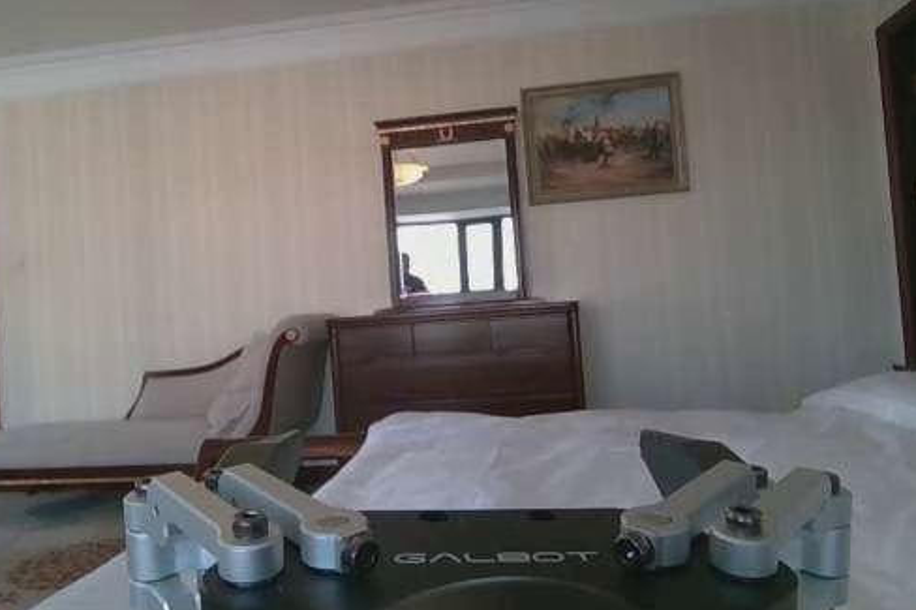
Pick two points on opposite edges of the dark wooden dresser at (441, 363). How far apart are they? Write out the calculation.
True size ≈ 112.2 cm
Opposite edges: (333, 374), (578, 350)
Size in the image = √((578 - 333)² + (374 - 350)²) = 246 px
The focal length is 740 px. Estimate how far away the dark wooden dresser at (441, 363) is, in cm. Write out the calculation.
Distance = focal length × true size / size in the image = 740 × 112.2 / 246 = 337.5 cm
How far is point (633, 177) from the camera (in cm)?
371.5
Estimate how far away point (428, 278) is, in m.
3.828
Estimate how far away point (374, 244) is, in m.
3.898
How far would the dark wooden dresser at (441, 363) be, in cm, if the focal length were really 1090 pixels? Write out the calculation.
Distance = focal length × true size / size in the image = 1090 × 112.2 / 246 = 497.1 cm
